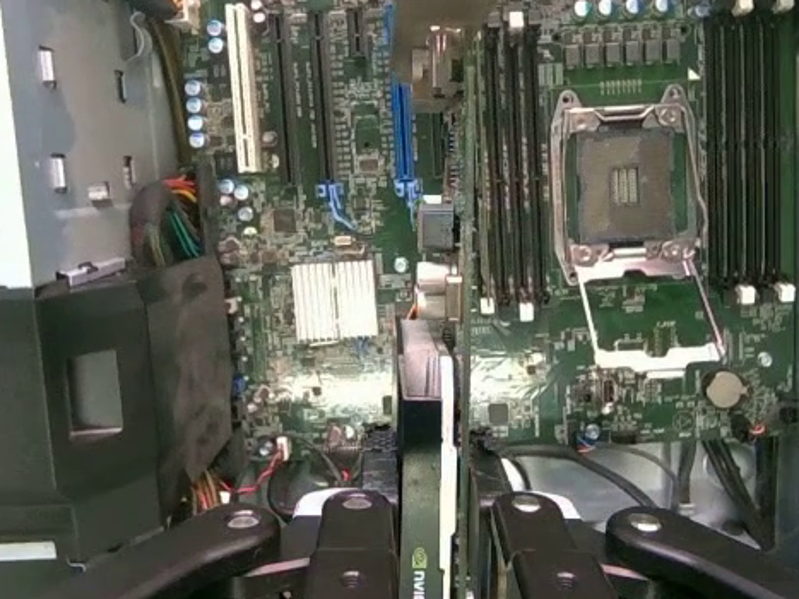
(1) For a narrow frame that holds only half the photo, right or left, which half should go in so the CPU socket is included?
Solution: right
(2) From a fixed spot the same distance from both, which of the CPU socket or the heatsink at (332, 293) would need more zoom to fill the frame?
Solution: the heatsink
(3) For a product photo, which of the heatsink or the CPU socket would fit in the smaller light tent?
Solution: the heatsink
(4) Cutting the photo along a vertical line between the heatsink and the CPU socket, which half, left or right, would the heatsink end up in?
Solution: left
